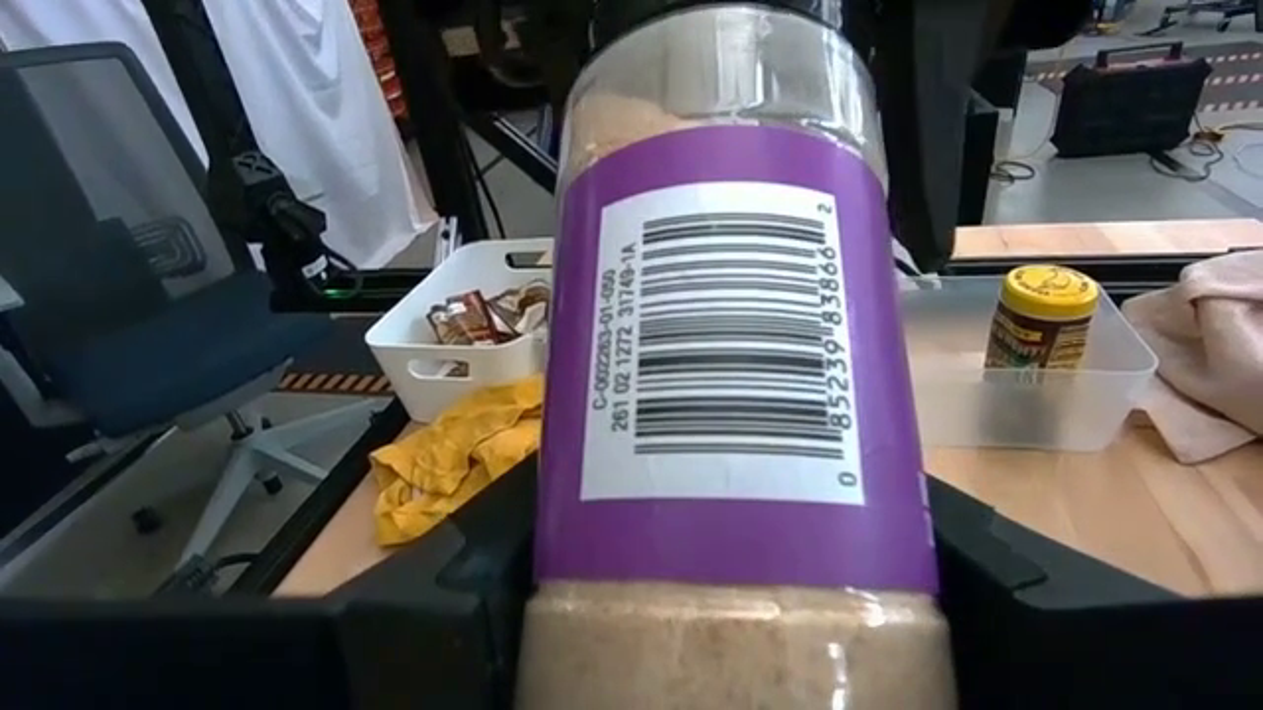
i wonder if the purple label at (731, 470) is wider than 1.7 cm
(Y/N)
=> Y
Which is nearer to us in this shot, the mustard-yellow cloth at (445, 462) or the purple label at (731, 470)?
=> the purple label
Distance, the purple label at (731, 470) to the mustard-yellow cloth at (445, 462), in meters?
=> 0.389 m
